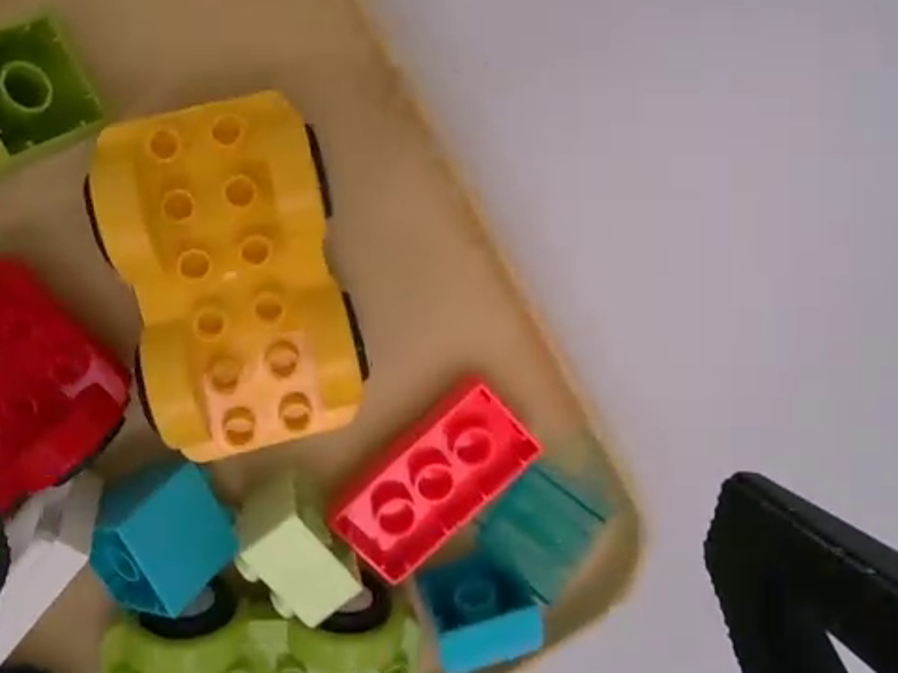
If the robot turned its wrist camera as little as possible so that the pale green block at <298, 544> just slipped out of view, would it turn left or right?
right
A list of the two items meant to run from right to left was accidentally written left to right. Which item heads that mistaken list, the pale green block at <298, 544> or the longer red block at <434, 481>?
the pale green block
